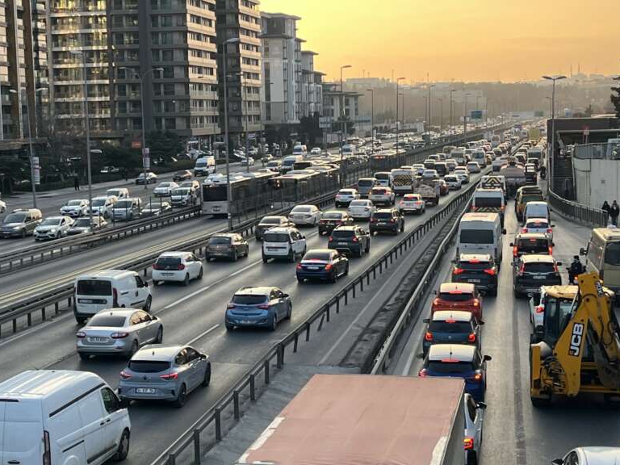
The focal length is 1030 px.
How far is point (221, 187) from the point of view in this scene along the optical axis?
66981 mm

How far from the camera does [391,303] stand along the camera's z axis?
3345 centimetres

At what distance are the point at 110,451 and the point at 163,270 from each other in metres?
23.1

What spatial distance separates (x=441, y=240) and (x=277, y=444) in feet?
126

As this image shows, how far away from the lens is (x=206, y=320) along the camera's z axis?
107 ft

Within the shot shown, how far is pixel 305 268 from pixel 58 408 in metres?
24.8

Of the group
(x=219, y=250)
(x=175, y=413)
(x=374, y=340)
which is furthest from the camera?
(x=219, y=250)

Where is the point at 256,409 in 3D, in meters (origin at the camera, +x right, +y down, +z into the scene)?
(-1.11, 3.65, 21.27)

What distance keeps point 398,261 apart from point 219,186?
23.1 metres

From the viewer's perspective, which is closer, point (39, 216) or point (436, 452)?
point (436, 452)

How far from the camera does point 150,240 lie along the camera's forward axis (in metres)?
57.0

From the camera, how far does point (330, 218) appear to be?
192ft

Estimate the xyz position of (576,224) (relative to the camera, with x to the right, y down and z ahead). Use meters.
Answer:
(16.43, -0.47, 64.14)

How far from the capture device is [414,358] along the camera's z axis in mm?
25434

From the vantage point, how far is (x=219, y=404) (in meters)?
19.1

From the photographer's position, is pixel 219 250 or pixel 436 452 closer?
pixel 436 452

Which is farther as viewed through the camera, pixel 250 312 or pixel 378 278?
pixel 378 278

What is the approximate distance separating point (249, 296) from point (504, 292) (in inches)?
428

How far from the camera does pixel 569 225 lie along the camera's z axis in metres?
63.6

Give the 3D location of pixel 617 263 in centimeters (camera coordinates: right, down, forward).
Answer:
(985, 100, 3331)

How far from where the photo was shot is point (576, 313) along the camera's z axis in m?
20.0

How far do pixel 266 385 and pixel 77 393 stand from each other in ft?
24.3

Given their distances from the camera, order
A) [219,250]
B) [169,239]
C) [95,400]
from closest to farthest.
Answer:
[95,400] < [219,250] < [169,239]
